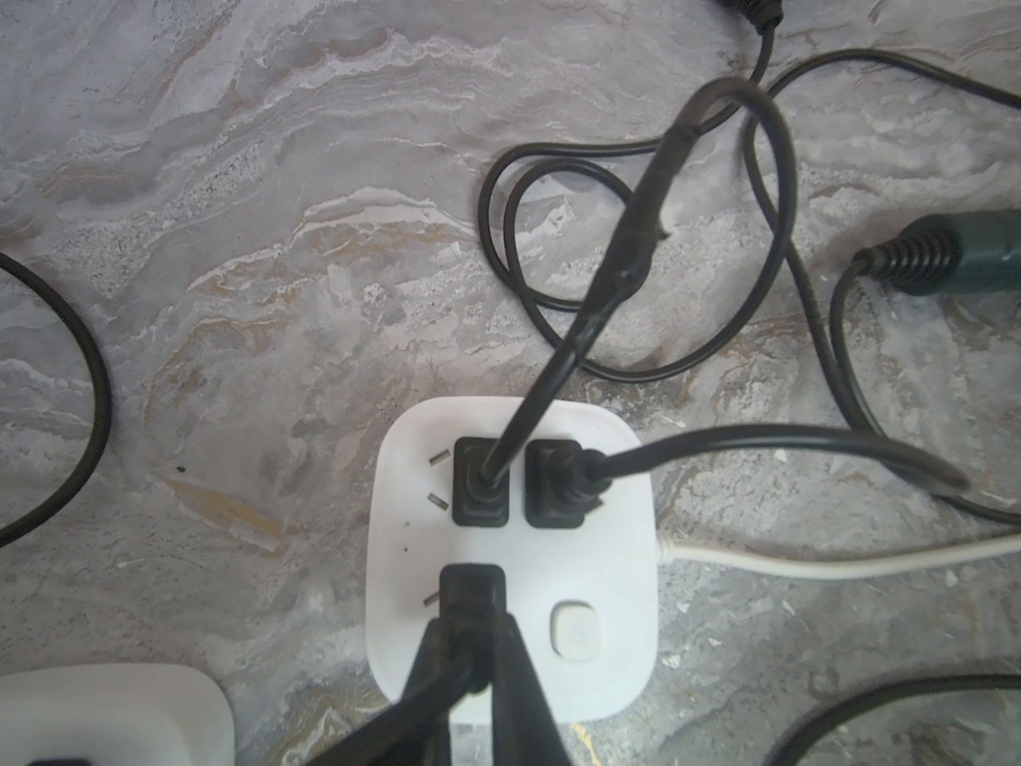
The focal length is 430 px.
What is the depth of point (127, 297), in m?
0.173
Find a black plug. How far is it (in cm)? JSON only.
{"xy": [561, 488], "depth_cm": 12.2}
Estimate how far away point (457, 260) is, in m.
0.187
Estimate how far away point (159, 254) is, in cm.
17.7
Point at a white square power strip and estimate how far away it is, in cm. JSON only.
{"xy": [582, 576], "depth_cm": 13.7}
